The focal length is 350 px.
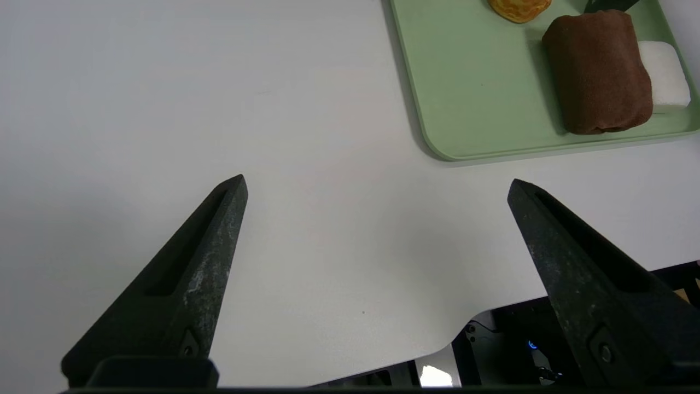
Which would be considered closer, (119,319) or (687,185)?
(119,319)

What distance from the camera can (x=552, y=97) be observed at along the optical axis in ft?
1.316

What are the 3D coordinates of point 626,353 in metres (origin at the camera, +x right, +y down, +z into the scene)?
(0.057, 0.032, 0.072)

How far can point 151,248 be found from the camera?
279 mm

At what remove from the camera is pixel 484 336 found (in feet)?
1.394

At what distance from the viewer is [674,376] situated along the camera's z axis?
0.213 feet

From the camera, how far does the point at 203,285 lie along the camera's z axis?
0.276 feet

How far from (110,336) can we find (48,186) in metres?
0.286

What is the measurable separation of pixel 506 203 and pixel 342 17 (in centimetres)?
25.8

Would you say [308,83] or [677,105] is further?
[677,105]

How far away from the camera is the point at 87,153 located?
28.7 cm

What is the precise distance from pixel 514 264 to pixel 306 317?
0.669ft

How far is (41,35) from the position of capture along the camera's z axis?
0.303m

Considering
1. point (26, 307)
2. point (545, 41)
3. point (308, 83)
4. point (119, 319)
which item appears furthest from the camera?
point (545, 41)

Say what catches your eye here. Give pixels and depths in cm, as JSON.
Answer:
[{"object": "towel", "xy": [599, 71], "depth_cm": 35.8}]

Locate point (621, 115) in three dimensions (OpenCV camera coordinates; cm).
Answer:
(27.8, -8.6, 35.6)

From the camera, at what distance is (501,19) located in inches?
16.34

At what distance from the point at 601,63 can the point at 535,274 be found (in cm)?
22.8
